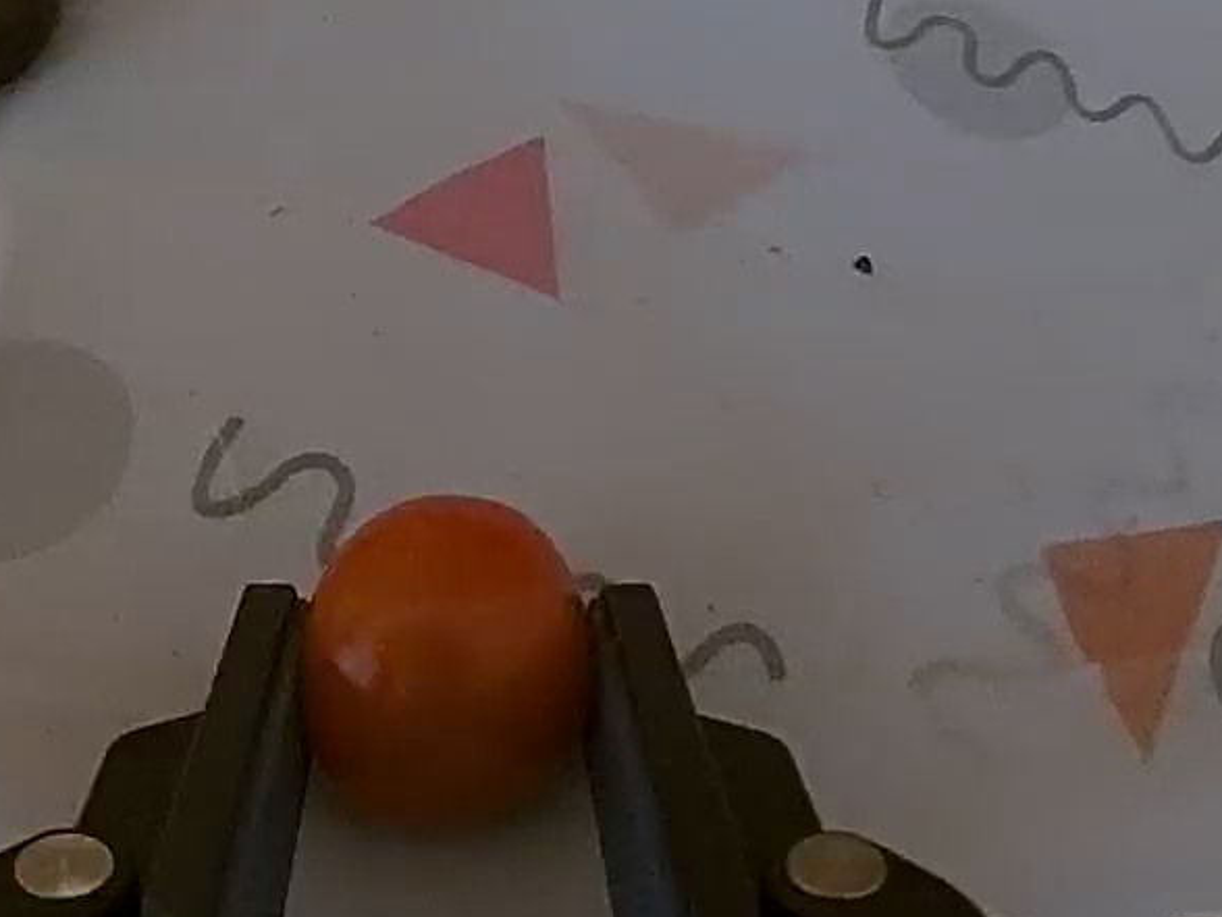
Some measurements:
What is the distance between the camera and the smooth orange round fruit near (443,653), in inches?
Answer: 4.1 in.
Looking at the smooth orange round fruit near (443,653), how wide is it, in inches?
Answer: 1.0 in.
